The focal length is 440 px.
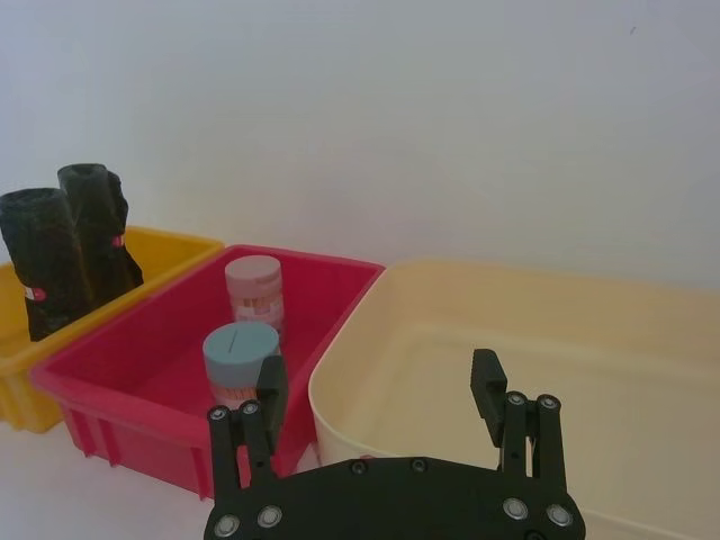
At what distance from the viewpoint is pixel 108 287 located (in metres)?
0.445

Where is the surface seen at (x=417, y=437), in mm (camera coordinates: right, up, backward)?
(42, -127, -335)

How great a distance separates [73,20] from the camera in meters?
0.537

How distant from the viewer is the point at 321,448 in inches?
10.09

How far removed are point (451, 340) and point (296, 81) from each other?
325mm

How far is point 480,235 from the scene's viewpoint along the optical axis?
49.2cm

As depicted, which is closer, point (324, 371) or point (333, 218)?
point (324, 371)

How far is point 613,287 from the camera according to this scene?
39.1cm

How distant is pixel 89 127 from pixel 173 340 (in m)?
0.381

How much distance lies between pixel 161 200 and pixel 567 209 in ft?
1.708

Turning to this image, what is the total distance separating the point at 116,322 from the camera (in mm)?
344

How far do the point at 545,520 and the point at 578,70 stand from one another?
1.358 ft

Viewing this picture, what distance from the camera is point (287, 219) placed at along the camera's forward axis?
56.6 cm

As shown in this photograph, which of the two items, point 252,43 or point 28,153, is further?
point 28,153

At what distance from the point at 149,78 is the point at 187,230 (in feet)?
0.654

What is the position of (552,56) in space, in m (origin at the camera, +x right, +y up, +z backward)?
(0.175, 0.195, -0.401)

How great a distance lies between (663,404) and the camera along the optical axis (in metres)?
0.361

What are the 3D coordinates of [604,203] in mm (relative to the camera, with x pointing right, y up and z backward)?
(242, 67, -437)

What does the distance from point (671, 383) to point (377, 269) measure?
0.912 ft

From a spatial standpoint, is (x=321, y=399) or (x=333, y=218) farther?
(x=333, y=218)

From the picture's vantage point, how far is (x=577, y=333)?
1.369 feet

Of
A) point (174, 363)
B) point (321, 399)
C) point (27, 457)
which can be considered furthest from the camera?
point (174, 363)

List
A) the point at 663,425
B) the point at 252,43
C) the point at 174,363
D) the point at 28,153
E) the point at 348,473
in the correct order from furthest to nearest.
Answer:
the point at 28,153, the point at 252,43, the point at 174,363, the point at 663,425, the point at 348,473
